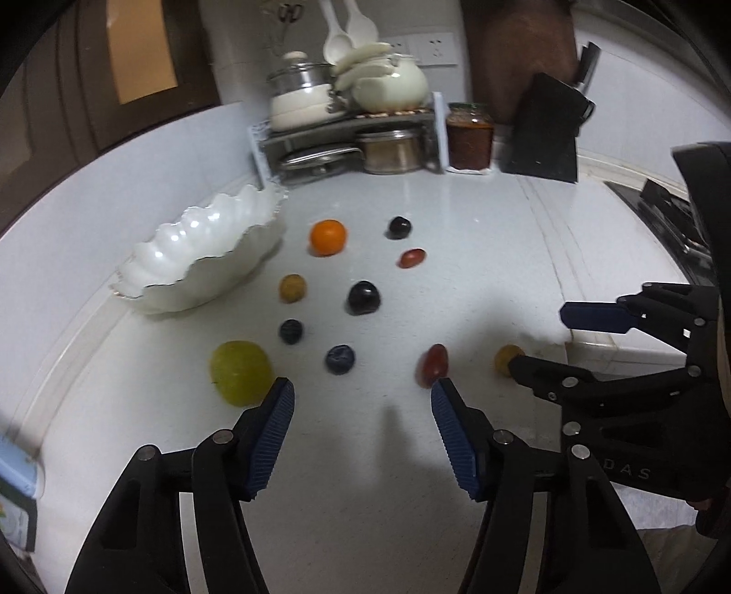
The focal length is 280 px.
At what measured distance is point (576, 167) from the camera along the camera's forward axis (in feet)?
1.30

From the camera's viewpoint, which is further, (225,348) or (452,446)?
(225,348)

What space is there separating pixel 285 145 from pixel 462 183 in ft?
1.54

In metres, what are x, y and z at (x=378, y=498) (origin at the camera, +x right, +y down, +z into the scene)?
(0.009, 0.108, 0.135)

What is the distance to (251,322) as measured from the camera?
0.27 meters

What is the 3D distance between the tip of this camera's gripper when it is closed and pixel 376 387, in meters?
0.07

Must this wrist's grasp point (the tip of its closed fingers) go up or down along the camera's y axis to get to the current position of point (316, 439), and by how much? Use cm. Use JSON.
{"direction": "down", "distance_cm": 5.0}

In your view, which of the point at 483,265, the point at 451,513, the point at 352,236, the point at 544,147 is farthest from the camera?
the point at 544,147

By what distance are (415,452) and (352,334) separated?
0.11m

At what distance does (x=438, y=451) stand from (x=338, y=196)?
1.477ft

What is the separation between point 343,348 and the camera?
8.05 inches

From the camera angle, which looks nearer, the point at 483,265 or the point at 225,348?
the point at 225,348

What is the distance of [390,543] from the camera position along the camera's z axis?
0.11 metres

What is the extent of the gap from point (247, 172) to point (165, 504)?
0.70 m

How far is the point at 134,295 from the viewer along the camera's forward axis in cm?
28.7

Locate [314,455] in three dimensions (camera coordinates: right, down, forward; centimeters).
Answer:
(-3.1, 9.3, 16.1)

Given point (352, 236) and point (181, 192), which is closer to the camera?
point (352, 236)

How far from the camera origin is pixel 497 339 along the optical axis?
201 millimetres

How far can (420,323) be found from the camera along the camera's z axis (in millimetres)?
228

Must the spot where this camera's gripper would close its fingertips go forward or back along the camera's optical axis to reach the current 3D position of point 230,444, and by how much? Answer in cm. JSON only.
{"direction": "back", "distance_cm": 6.5}

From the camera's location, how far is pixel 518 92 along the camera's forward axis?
408mm

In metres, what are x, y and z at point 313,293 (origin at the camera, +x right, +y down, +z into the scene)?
(-0.050, -0.016, 0.281)

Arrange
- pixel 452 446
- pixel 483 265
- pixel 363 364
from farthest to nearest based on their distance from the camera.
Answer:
pixel 483 265, pixel 363 364, pixel 452 446

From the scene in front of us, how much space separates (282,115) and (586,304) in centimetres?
59.7

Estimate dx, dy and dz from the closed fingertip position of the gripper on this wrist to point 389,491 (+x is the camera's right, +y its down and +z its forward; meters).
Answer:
(0.016, 0.070, 0.006)

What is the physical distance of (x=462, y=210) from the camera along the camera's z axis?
36.8cm

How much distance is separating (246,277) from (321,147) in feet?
1.45
